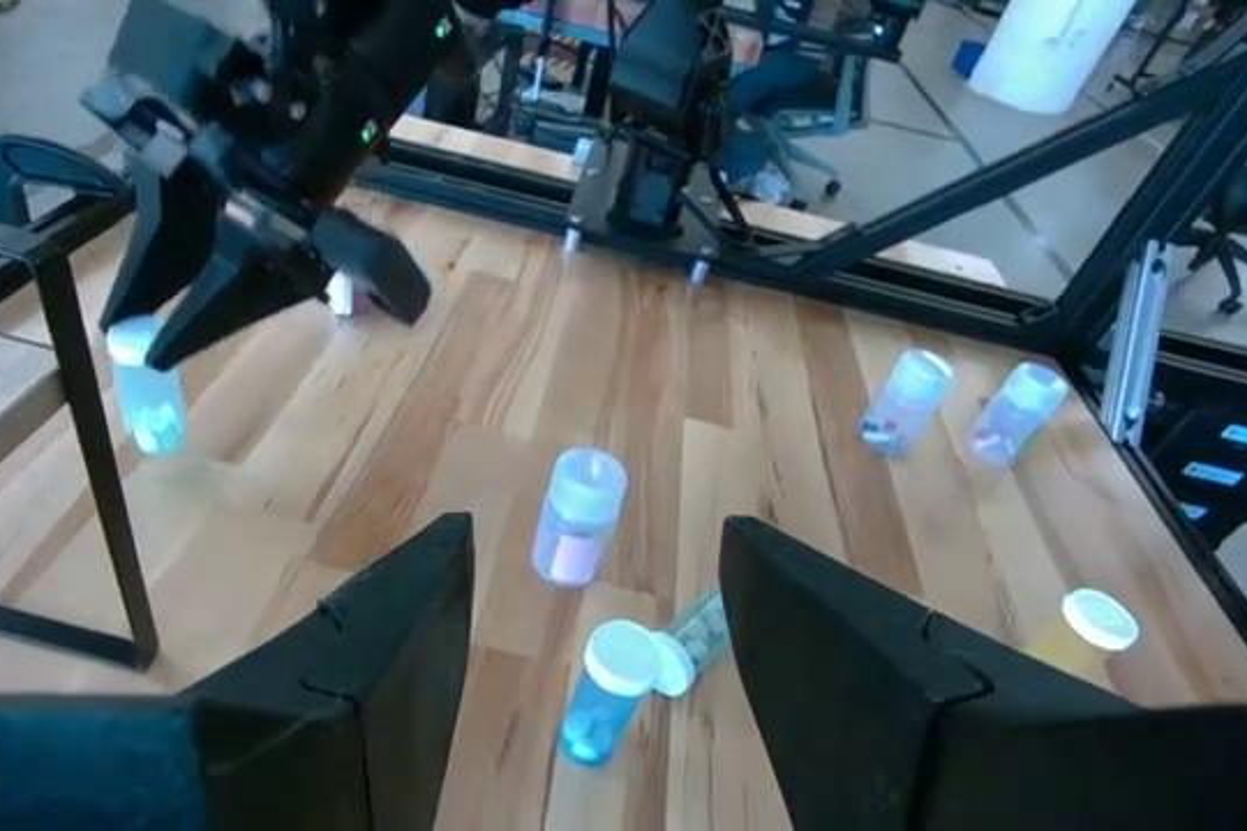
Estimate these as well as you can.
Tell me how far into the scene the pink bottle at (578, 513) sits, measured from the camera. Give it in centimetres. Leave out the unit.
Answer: 32.2
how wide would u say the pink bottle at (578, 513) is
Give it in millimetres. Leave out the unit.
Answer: 34
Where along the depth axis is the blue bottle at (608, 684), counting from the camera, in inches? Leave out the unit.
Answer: 9.9
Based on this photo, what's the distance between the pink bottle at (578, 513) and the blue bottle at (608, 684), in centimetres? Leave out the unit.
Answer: 8.6
